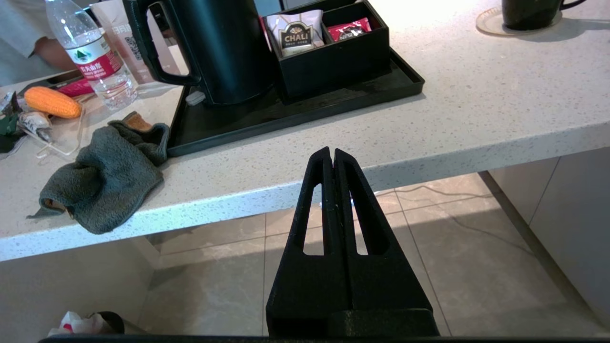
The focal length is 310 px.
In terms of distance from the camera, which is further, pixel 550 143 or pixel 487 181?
pixel 487 181

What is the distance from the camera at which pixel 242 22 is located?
0.45m

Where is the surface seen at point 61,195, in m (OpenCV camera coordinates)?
(-0.288, 0.025, 0.366)

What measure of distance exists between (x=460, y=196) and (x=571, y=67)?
3.346ft

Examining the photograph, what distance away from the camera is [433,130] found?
372 millimetres

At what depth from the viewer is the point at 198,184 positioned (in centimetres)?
39.0

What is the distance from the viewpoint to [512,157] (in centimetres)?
35.2

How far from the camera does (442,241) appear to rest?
121.3 cm

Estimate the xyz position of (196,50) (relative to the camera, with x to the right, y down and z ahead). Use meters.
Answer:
(-0.157, -0.183, 0.455)

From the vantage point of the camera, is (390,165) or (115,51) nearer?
(390,165)

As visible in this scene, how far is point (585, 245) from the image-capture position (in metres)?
0.86

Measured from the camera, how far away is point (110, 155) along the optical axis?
39.6 centimetres

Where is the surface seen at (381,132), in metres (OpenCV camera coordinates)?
(0.098, -0.053, 0.390)

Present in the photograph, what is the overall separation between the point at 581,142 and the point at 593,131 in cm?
1.5

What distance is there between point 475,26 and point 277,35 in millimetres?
344

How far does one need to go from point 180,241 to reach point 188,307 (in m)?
0.35

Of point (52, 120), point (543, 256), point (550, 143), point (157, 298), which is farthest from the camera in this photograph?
point (157, 298)

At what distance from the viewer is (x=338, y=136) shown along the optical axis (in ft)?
1.31

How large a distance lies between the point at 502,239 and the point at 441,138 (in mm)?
1048

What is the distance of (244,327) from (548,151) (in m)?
1.13

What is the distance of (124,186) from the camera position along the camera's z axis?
0.40m

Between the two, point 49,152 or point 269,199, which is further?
point 49,152

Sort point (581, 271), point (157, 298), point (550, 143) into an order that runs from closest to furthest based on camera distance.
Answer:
point (550, 143)
point (581, 271)
point (157, 298)
